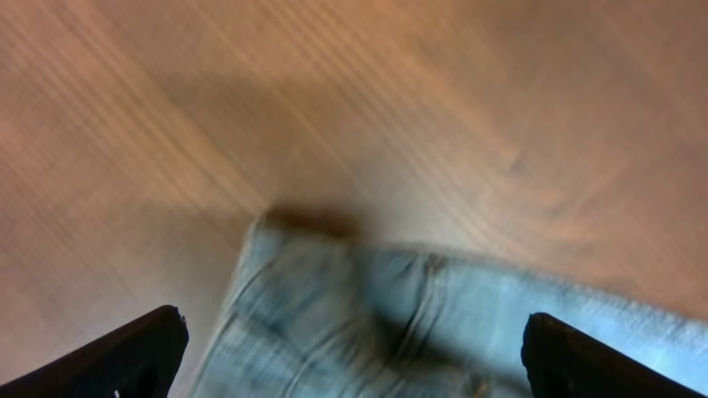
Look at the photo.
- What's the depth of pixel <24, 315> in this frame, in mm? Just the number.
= 177
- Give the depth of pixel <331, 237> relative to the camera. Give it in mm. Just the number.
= 193
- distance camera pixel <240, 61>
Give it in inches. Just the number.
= 7.4
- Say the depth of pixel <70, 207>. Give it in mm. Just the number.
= 180
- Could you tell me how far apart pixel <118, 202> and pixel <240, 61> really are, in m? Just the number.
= 0.096
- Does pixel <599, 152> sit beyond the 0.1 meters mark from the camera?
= Yes.
